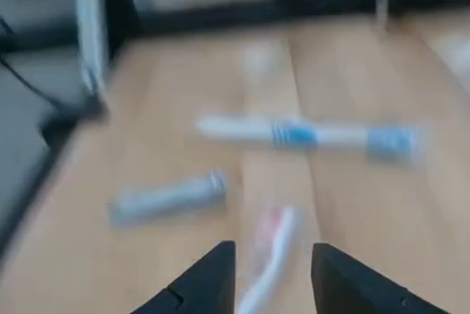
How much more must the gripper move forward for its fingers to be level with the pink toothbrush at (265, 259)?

About 88 millimeters, forward only.

